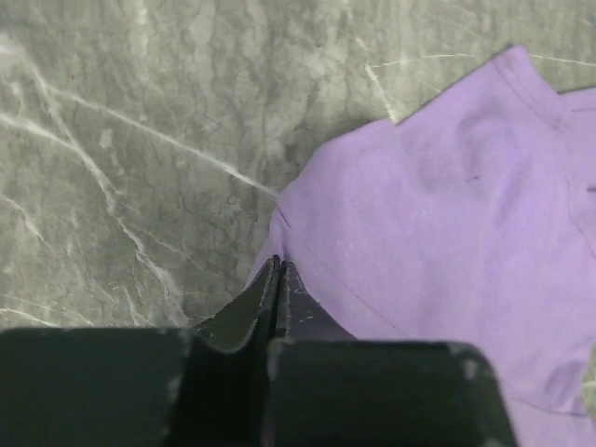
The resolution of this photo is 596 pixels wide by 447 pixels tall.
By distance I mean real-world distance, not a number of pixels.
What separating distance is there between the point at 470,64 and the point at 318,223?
138 millimetres

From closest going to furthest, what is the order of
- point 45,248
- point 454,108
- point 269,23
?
1. point 45,248
2. point 269,23
3. point 454,108

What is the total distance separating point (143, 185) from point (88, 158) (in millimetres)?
26

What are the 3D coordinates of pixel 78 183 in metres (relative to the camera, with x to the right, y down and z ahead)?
(-0.097, -0.019, 0.161)

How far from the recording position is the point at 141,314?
17.0 cm

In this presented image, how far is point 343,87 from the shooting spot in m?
0.189

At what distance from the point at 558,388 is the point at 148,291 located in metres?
0.233

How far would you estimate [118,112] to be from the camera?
6.47 inches

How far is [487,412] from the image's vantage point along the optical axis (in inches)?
1.17

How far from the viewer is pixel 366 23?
191 millimetres

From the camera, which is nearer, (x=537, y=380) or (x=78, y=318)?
(x=78, y=318)

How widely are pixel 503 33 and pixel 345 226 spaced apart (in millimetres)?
160

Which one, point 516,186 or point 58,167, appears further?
point 516,186

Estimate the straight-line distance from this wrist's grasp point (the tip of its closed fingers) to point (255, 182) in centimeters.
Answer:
5.2

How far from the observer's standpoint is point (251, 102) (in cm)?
17.8

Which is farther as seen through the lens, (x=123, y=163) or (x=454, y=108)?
(x=454, y=108)

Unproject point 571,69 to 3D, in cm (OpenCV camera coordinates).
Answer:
(17.1, -9.8, 22.5)

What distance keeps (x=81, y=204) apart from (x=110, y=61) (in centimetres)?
6.6

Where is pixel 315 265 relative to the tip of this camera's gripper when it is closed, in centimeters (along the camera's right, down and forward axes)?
(1.4, 0.0, 1.0)

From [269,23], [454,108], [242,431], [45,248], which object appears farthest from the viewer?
[454,108]

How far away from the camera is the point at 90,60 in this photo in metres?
0.161

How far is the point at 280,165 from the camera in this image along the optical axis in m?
0.183

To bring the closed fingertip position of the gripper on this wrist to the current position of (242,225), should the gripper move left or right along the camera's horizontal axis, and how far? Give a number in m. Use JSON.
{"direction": "left", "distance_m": 0.021}

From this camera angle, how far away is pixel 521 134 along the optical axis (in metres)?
0.197

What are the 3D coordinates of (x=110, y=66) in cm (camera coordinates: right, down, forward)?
(-8.4, -7.2, 16.3)

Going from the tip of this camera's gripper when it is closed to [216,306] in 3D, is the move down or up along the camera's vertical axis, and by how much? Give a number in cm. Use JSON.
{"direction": "down", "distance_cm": 2.2}

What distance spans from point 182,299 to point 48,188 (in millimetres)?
77
